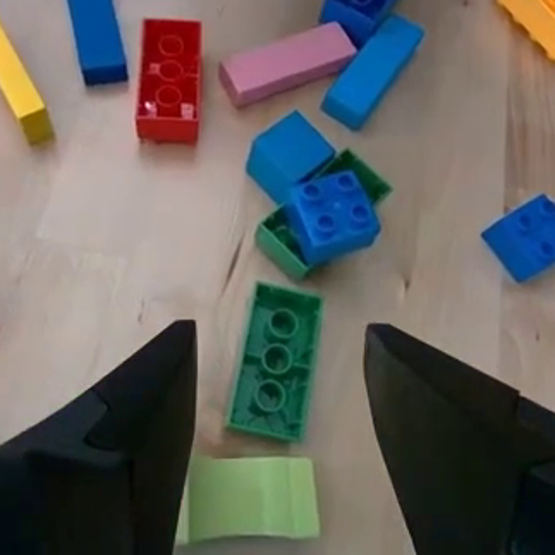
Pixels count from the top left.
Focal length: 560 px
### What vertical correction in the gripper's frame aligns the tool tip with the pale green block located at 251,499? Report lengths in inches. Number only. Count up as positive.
-4.6

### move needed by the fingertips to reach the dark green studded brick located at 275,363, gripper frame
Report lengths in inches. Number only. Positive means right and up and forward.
0.6, -2.9, 4.6

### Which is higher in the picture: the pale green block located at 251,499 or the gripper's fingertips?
the gripper's fingertips

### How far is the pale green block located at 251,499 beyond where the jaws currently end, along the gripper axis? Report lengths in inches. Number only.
3.2

